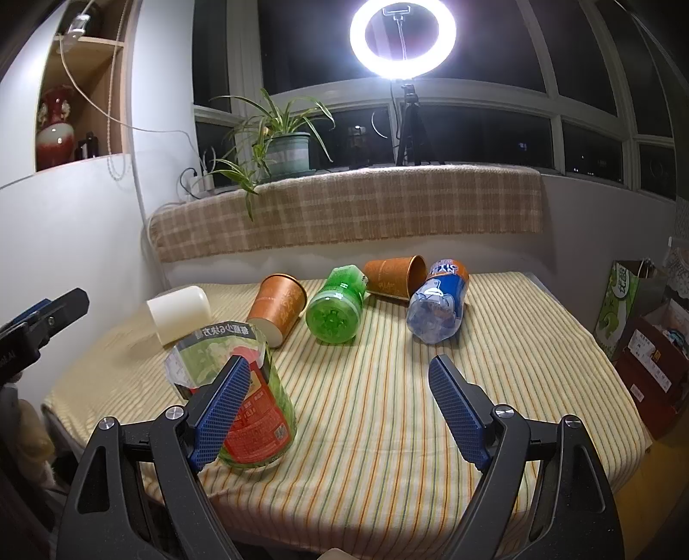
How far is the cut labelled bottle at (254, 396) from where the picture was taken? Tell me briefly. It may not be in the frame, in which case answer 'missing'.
Close to 15.7 cm.
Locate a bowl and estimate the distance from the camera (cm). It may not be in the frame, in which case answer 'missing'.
missing
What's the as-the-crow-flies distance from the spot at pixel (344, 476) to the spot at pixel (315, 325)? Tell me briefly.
Close to 18.1 cm.
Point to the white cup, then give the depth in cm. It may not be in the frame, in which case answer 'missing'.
(179, 315), 34.6 cm
